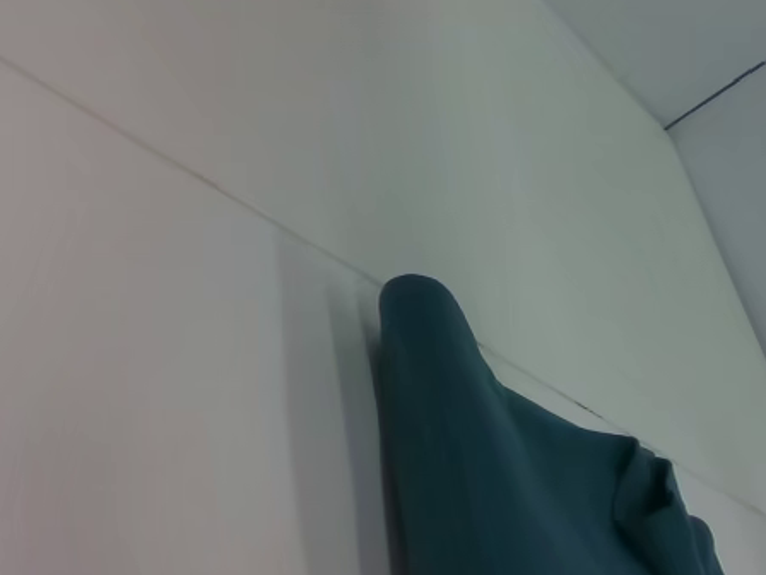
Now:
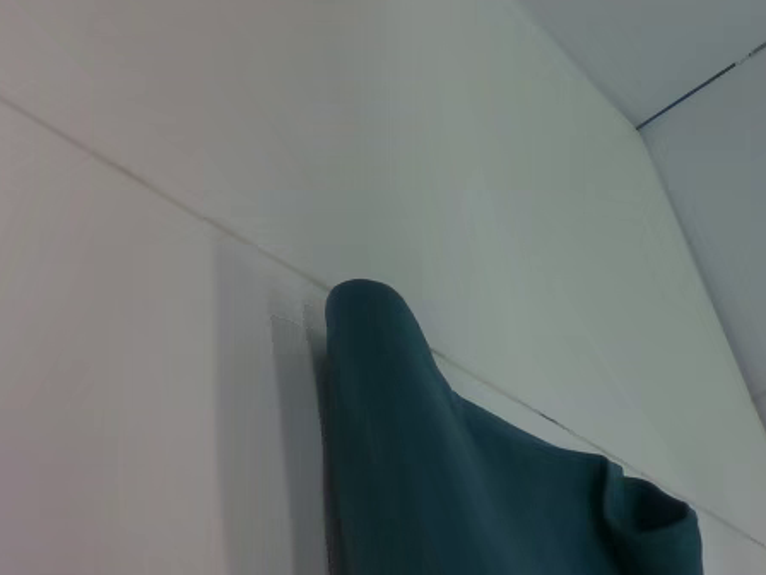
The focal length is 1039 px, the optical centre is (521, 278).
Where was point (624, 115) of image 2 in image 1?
[652, 116]
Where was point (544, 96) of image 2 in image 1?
[574, 99]
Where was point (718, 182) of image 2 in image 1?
[746, 180]
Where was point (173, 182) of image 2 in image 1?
[239, 186]
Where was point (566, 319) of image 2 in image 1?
[599, 314]
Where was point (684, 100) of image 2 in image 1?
[711, 100]
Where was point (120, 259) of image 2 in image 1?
[196, 257]
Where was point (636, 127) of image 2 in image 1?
[665, 127]
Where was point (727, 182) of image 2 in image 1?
[754, 180]
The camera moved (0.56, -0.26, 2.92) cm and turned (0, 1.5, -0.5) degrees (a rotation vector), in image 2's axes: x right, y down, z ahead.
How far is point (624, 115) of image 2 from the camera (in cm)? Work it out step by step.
Match in image 1: (652, 116)
Lens distortion: small
Without the rotation = (652, 116) rotated by (0, -1.5, 0.5) degrees = (626, 118)
Disparity in y = 118 - 115 = 3 px, too small to triangulate
Depth by eye: about 125.5 cm
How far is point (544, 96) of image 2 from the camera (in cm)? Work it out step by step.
Match in image 1: (574, 99)
Lens distortion: small
Without the rotation = (574, 99) rotated by (0, -1.5, 0.5) degrees = (548, 100)
Disparity in x = 548 - 544 = 4 px, too small to triangulate
Depth by eye: about 96.9 cm
